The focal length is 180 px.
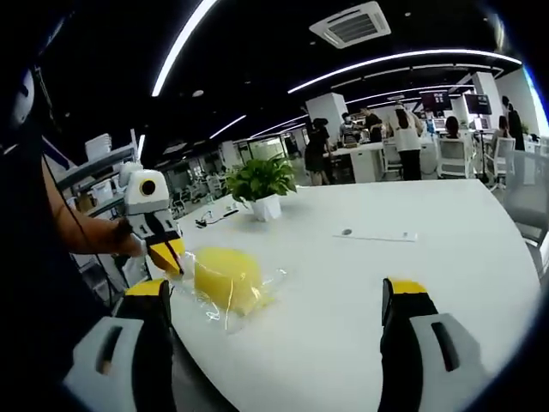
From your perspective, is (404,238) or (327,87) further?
(327,87)

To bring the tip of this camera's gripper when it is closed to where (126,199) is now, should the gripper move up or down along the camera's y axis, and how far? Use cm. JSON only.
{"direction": "up", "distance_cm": 6.0}

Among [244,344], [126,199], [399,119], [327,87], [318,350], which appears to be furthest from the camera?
[327,87]

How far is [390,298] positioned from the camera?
74 mm

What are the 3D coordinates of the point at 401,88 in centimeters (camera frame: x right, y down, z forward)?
(404.6, -367.8, 386.2)

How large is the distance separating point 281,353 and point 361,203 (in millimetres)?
703

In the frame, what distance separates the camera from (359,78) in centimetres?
381.0

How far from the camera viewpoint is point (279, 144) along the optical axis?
545.7 centimetres

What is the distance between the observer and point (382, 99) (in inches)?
185.89

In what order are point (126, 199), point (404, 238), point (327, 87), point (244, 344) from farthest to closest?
point (327, 87)
point (404, 238)
point (244, 344)
point (126, 199)

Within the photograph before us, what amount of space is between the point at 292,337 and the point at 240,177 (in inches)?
28.58

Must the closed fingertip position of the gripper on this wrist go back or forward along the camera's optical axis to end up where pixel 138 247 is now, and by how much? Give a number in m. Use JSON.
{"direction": "forward", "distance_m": 0.053}

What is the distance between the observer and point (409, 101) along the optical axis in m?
4.146

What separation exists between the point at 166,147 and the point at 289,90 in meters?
4.106

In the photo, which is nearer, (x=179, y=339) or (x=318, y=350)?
(x=318, y=350)

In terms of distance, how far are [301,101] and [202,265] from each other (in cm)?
634.2

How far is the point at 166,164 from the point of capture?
498.7 cm

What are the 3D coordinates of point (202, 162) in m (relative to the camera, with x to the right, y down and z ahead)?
(-2.467, -1.346, 5.558)

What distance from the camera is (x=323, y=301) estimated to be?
0.352m

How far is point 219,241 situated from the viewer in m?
0.854

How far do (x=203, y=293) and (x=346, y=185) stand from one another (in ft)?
3.573

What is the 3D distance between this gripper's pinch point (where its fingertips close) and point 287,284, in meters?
0.356

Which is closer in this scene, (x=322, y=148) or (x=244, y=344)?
(x=244, y=344)

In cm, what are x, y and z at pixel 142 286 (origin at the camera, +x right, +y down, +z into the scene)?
(-7.7, 4.8, 7.4)

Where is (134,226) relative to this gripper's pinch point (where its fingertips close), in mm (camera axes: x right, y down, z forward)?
(-207, -23, 63)

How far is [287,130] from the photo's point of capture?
18.454 ft

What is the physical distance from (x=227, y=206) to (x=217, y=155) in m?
4.848
